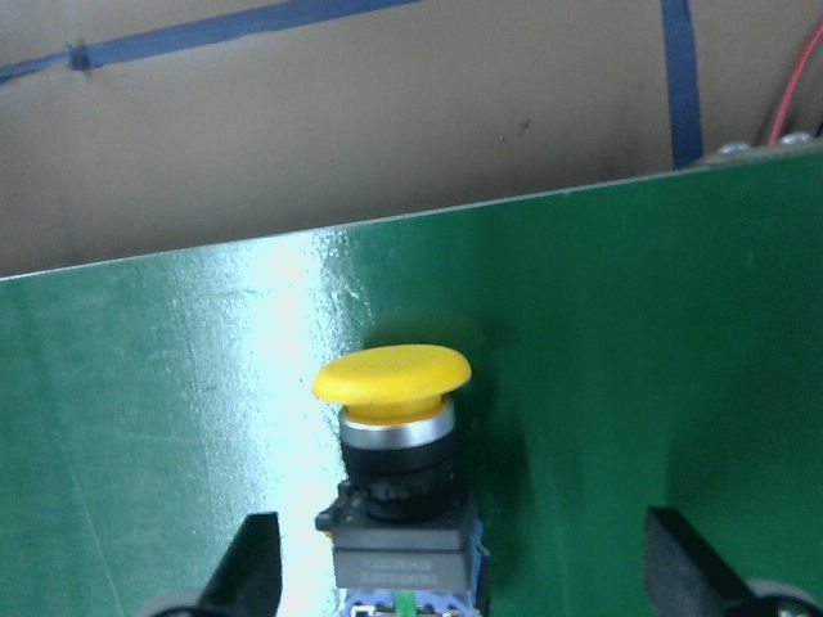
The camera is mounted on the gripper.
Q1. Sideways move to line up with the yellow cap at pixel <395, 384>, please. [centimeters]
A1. left 1.6 centimeters

